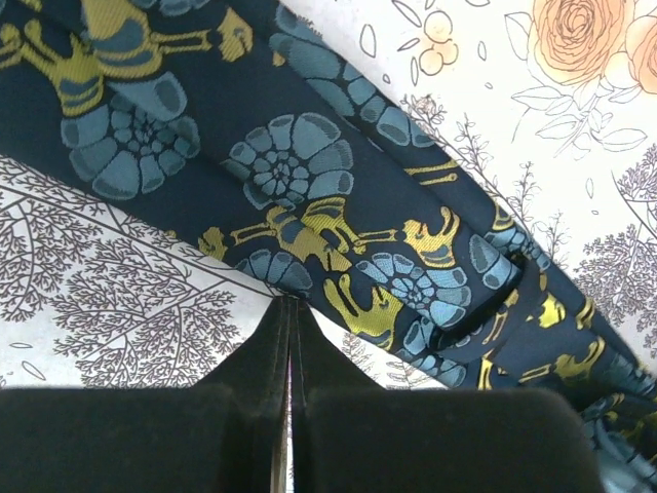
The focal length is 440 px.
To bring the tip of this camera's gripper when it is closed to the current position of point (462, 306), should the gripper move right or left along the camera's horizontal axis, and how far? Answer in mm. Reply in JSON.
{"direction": "right", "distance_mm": 59}

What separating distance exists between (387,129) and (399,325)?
0.067 m

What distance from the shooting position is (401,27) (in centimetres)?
13.2

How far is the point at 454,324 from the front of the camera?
162mm

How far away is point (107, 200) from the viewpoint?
0.385 ft

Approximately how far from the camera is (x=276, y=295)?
14.9 cm

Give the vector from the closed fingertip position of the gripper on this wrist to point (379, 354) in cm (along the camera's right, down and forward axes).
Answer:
(3.2, 2.1, 2.3)

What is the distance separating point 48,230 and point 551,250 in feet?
0.584

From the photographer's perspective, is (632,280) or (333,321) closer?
(333,321)

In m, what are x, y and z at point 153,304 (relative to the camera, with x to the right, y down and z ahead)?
(-0.056, 0.019, 0.137)

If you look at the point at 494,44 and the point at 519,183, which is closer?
the point at 494,44

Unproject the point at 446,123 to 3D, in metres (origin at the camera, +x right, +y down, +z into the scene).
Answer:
(0.038, -0.040, 0.147)

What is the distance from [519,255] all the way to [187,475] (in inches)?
6.07

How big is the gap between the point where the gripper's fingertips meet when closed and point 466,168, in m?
0.076

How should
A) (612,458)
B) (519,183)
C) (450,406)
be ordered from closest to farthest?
(450,406) → (519,183) → (612,458)

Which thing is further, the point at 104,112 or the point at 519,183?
the point at 519,183

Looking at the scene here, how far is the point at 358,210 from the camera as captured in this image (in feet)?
0.451

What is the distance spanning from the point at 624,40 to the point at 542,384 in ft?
0.434

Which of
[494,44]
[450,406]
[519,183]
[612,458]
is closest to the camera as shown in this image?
[450,406]

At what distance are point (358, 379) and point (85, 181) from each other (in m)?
0.088

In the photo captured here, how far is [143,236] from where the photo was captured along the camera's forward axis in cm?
12.9

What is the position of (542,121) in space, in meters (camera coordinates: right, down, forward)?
(0.074, -0.043, 0.158)

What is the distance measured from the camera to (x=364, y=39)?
0.130 meters

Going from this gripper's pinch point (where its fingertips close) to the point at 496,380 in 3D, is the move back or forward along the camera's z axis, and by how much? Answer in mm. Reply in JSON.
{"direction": "forward", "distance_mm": 32}

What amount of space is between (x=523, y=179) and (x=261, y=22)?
4.17 inches

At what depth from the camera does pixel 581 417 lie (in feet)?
0.661

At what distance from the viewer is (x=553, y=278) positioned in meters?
0.170
